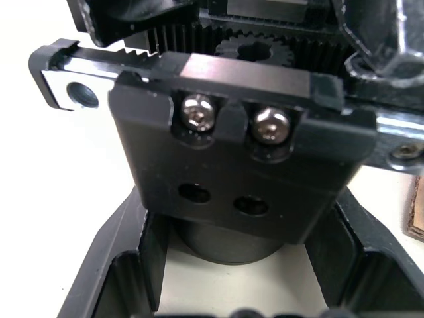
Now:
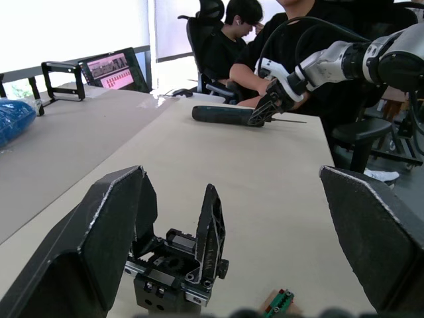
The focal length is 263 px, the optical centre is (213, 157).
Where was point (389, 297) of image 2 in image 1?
on the gripper
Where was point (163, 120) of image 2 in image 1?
out of view
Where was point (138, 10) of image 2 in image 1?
out of view
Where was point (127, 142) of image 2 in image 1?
out of view
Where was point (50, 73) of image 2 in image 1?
out of view
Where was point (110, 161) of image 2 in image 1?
out of view
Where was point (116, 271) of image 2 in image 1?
on the gripper
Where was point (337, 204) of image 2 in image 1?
on the gripper
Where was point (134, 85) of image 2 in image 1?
out of view
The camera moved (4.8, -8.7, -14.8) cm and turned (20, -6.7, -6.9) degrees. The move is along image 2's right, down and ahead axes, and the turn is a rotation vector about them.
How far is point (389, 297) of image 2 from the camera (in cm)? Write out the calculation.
Match in image 1: it moves with the camera, so can't triangulate
Depth by eye: about 6.6 cm
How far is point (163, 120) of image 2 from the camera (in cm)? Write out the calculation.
Match in image 1: out of view, so can't triangulate
Depth by eye: about 62.3 cm
